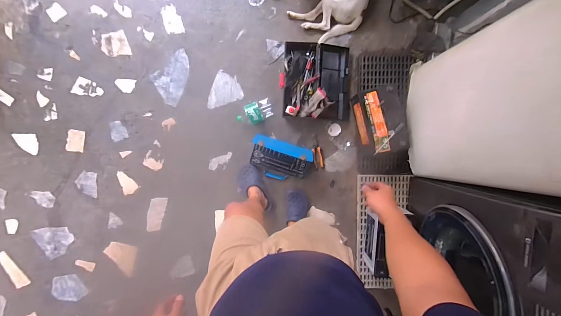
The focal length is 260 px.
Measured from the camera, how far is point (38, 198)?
143.9cm

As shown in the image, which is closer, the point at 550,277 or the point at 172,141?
the point at 550,277

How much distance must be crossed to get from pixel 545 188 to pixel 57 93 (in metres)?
2.080

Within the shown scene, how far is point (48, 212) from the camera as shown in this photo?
4.792ft

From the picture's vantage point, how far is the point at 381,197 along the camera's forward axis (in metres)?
0.659

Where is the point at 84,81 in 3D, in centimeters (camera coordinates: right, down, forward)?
(-105.7, -41.2, 141.0)

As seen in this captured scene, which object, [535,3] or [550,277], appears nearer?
[550,277]

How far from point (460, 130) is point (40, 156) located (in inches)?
80.86

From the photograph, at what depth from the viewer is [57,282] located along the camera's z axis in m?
1.455

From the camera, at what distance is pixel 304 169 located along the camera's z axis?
1.366 meters

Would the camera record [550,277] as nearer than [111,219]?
Yes

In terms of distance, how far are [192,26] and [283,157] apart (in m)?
0.853

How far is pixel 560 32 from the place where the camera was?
618 mm

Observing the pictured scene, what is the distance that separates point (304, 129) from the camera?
1.351 metres

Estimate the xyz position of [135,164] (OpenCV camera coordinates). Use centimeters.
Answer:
(-78.9, 3.8, 142.8)

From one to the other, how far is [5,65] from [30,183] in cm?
64.8

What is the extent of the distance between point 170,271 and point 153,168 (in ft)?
1.833

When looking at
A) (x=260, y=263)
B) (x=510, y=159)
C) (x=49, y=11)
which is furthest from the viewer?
(x=49, y=11)

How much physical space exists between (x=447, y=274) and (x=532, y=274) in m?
0.448

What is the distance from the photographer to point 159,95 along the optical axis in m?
1.407

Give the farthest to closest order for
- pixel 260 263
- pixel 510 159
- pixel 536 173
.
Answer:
pixel 510 159 > pixel 536 173 > pixel 260 263

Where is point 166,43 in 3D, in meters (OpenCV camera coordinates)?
(-0.610, -0.610, 1.399)

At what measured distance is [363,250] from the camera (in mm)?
1376
